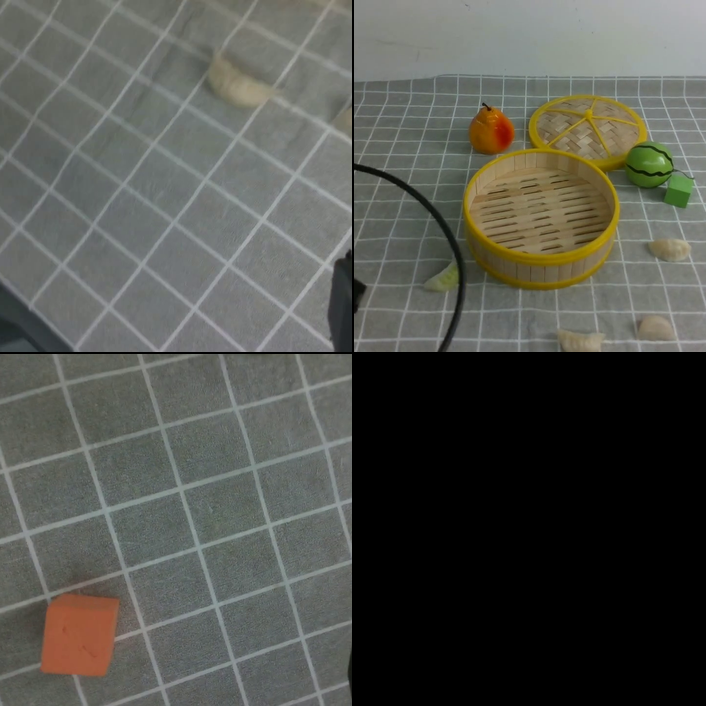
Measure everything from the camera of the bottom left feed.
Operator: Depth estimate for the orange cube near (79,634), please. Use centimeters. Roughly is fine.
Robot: Around 24 cm.
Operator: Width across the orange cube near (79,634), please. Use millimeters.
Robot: I'd put it at 38 mm.
